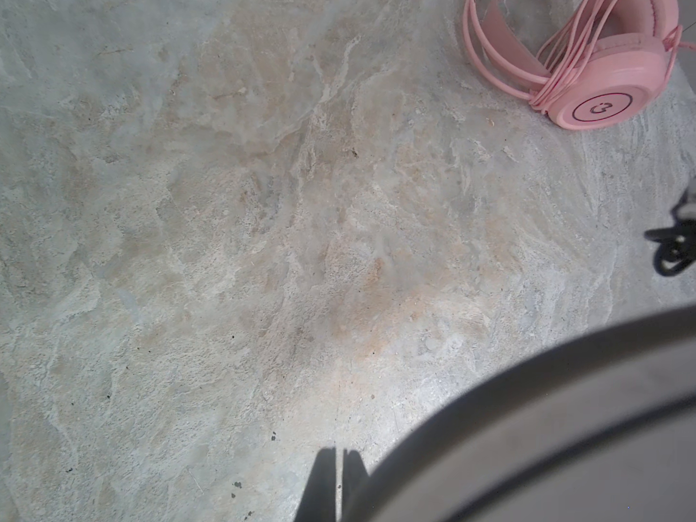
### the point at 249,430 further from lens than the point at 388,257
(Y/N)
N

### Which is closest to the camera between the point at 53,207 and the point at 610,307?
The point at 53,207

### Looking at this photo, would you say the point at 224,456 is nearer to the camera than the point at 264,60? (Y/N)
Y

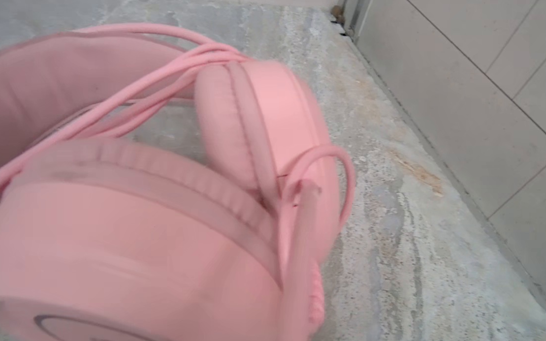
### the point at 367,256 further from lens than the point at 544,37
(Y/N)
N

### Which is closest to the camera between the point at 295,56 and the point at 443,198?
The point at 443,198

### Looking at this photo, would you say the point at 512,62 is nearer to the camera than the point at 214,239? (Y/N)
N

